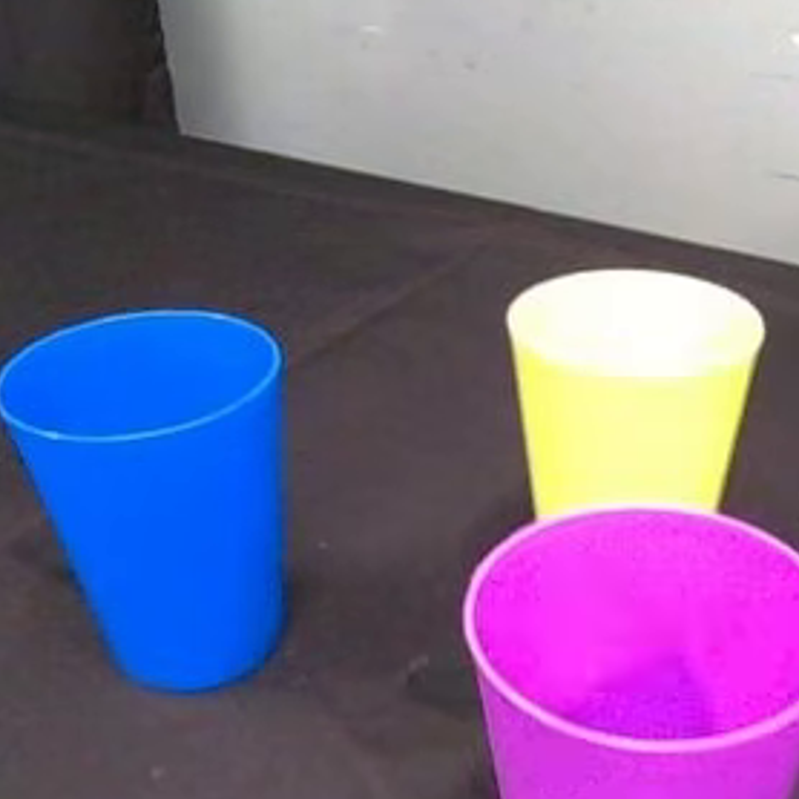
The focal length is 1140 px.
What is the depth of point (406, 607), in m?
0.320
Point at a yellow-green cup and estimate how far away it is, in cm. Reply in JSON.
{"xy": [602, 343], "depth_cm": 31.5}
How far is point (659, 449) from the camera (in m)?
0.271
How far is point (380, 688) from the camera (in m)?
0.293
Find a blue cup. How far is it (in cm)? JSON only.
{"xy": [191, 536], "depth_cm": 25.8}
